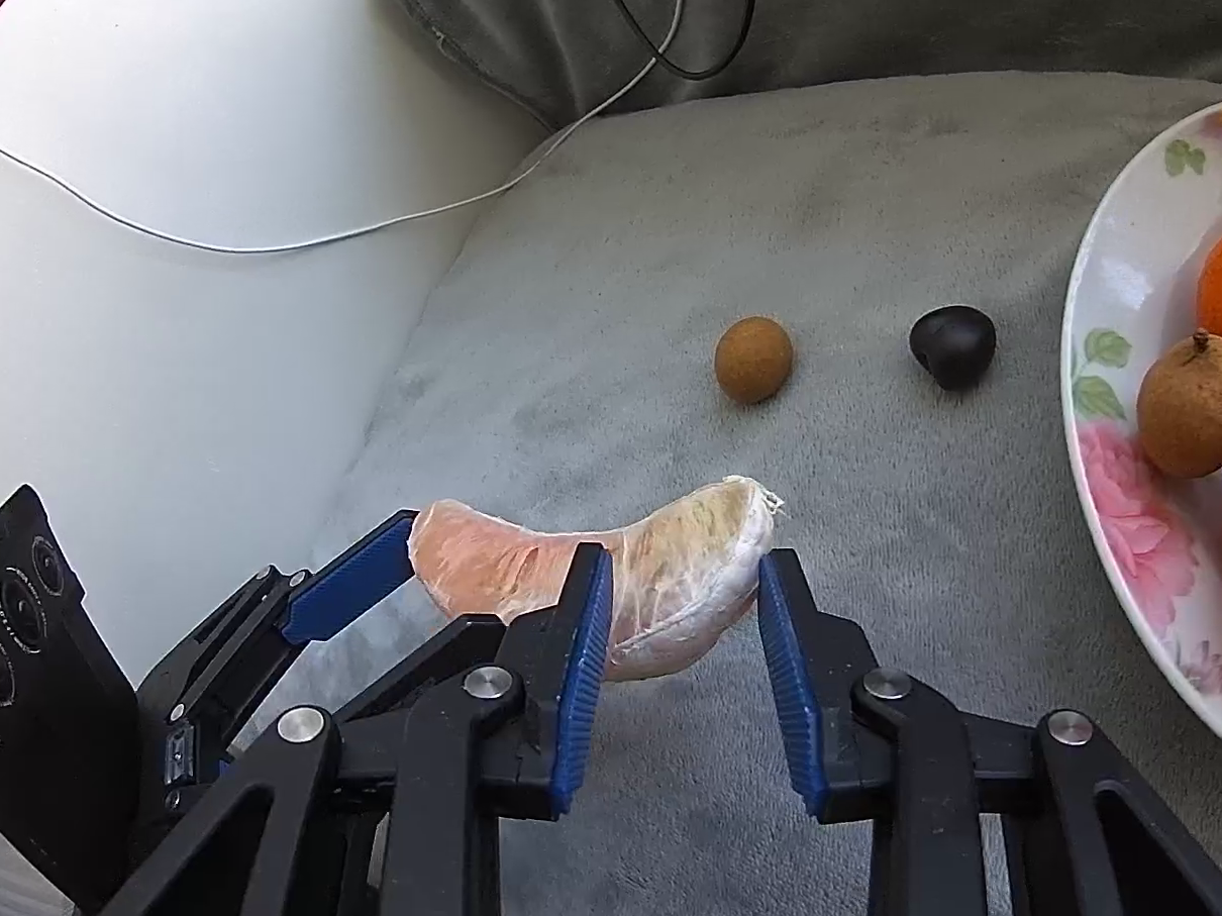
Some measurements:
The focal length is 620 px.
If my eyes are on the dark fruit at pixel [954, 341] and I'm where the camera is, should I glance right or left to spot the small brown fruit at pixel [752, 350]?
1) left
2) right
1)
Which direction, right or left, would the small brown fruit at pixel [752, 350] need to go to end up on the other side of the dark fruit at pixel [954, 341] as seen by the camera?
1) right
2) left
1)
